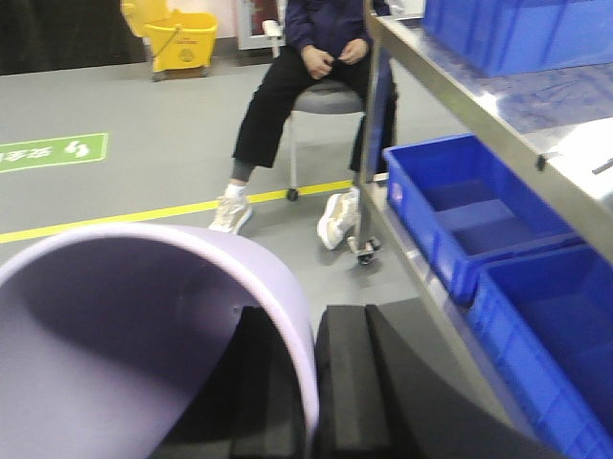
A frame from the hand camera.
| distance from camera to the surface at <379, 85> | 128.6 centimeters |
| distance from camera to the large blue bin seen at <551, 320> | 107.1 centimeters |
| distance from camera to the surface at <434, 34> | 110.9 centimeters |
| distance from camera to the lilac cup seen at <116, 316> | 15.0 centimeters |
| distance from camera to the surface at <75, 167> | 231.4 centimeters |
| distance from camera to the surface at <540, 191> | 67.1 centimeters |
